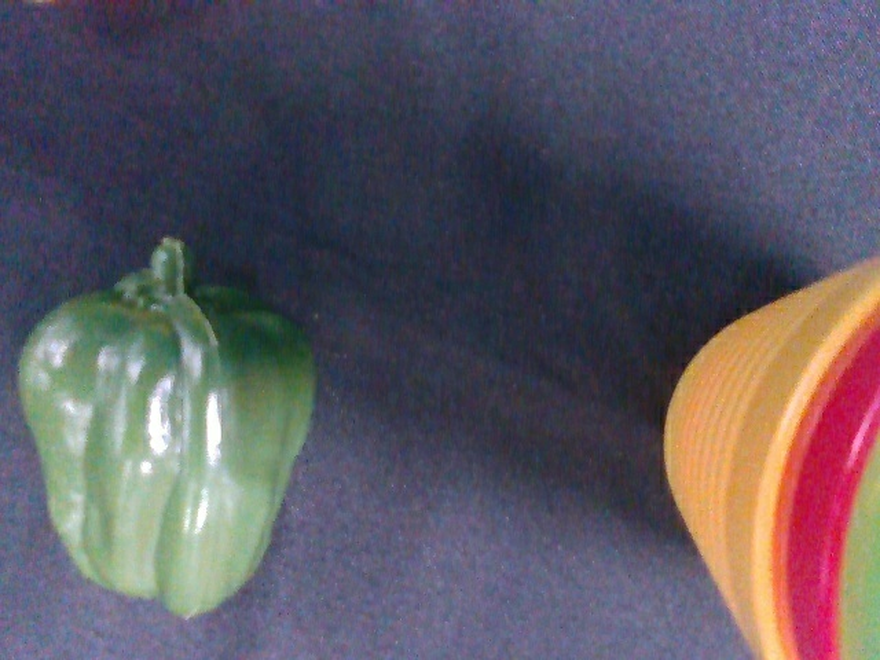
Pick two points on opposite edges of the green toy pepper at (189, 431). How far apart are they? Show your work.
True size ≈ 4.8 cm
Edges: (20, 367), (291, 471)
Size in the image = √((291 − 20)² + (471 − 367)²) = 290 px
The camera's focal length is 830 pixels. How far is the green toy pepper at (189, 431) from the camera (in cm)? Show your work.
Depth = focal length × true size ÷ size in the image = 830 × 4.8 ÷ 290 = 13.7 cm
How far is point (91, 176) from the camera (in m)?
0.175
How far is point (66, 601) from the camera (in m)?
0.176
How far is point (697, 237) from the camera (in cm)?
17.2
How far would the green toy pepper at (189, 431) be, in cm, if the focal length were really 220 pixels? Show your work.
Depth = focal length × true size ÷ size in the image = 220 × 4.8 ÷ 290 = 3.6 cm
